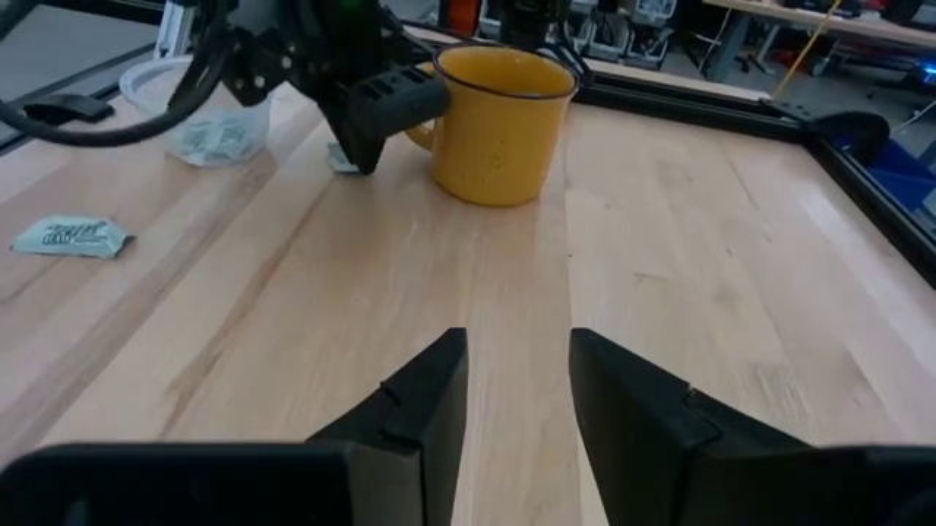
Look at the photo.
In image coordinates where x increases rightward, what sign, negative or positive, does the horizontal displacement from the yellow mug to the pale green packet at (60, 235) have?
negative
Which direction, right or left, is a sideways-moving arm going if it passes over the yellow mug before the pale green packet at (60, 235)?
left
